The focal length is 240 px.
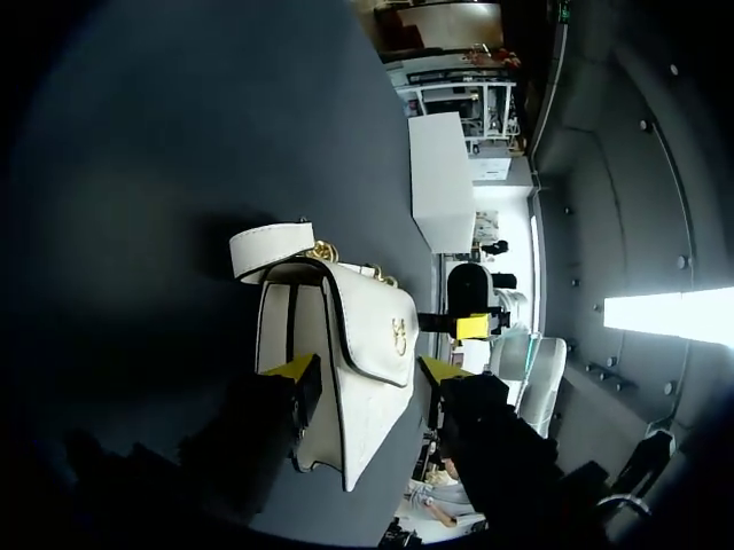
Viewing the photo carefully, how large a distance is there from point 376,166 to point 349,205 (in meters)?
0.125

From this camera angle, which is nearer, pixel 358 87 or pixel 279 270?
pixel 279 270

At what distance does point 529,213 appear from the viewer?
4.639 meters

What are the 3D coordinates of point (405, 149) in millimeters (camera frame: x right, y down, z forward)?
(93, -298, 525)

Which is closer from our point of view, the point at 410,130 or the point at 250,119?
the point at 250,119

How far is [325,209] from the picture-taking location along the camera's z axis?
0.207 metres

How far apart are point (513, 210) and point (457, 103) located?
3.256 m

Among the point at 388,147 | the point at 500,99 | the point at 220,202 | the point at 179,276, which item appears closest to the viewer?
the point at 179,276

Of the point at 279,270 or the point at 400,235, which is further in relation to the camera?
the point at 400,235

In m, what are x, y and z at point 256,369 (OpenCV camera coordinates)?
(-0.067, 0.058, 0.128)

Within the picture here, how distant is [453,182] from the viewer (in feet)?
1.717

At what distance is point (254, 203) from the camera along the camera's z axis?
0.131 metres

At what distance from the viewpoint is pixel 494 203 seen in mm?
4969

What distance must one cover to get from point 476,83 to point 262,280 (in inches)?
118.56

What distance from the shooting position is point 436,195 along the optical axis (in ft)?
1.753

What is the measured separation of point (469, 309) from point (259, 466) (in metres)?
0.359

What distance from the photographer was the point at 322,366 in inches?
4.64

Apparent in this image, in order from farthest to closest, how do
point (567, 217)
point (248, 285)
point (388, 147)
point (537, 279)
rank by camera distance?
point (537, 279) → point (567, 217) → point (388, 147) → point (248, 285)

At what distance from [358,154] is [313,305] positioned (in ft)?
0.731

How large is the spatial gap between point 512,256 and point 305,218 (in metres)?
5.725

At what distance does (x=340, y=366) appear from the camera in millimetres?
117

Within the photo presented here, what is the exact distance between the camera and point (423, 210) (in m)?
0.541

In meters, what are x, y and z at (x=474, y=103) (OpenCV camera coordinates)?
(1.482, -2.339, 2.496)
